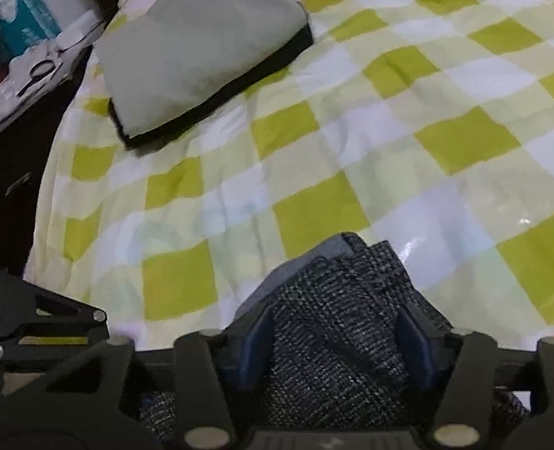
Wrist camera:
Q: Is the spot at pixel (136,174) less than 0.6 metres away from where the picture was taken?
A: Yes.
Q: distance camera the spot at pixel (368,72)
A rough figure will do. Reply in plain English.
A: The distance between the camera and the spot at pixel (368,72) comes out to 0.35 metres.
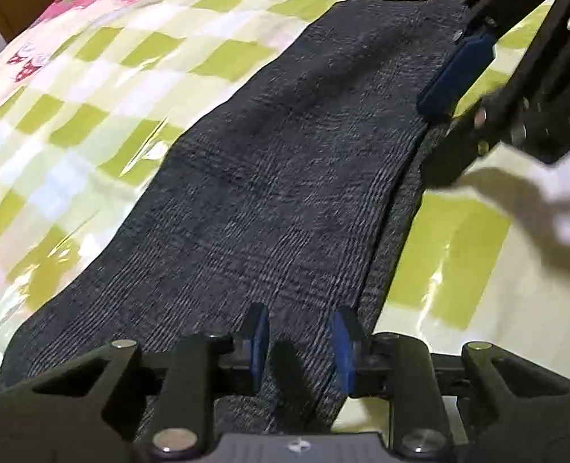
Q: Is the spot at pixel (568,95) less than 0.041 metres away from where the picture was taken?
A: No.
Q: distance camera the spot at pixel (29,260)
A rough figure will do. Reply in plain English.
A: The distance between the camera and the spot at pixel (29,260) comes out to 0.26 metres.
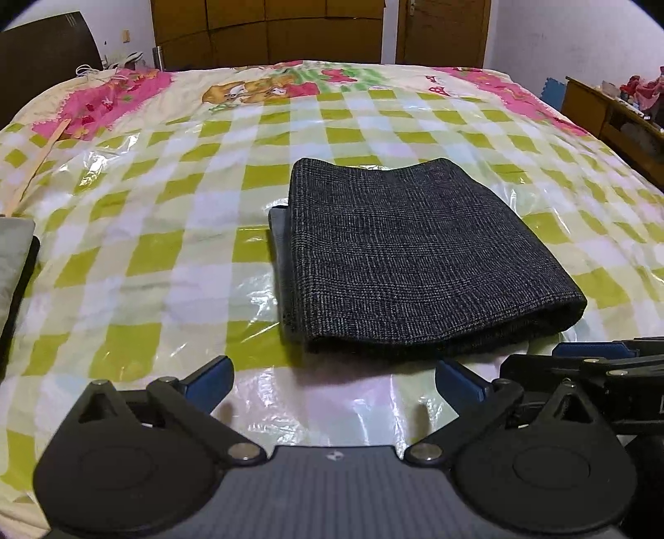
Q: Is the spot at pixel (412,155) less than 0.3 metres away from where the picture was taken?
A: No.
Q: distance camera the spot at pixel (202,45)
A rough figure will do. Reply in plain English.
A: The distance between the camera and the spot at pixel (202,45) comes out to 1.58 metres.
